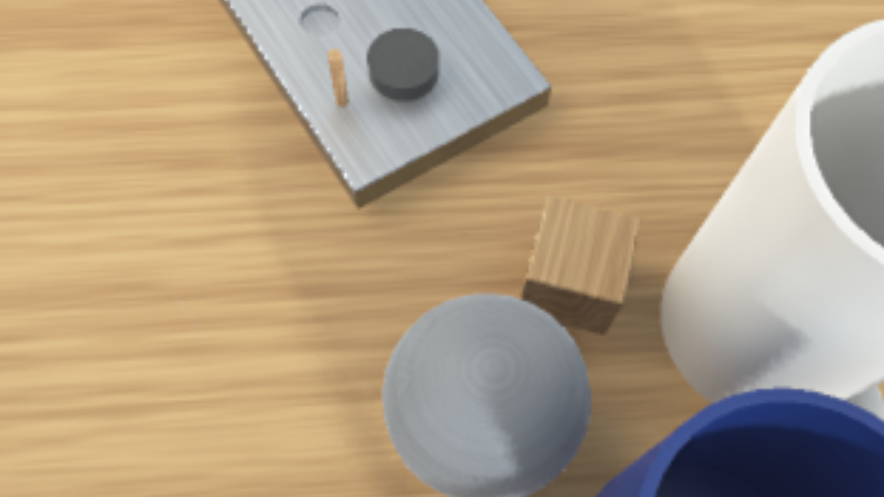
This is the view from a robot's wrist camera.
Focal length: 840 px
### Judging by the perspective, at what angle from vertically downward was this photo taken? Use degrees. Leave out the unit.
25

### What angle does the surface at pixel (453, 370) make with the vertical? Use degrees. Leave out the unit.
69

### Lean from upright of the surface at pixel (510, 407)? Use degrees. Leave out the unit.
69

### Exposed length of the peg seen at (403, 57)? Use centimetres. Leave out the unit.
0.7

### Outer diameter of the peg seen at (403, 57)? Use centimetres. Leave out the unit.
2.4

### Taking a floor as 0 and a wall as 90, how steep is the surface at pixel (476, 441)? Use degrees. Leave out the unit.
39

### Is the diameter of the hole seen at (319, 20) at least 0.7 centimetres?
yes

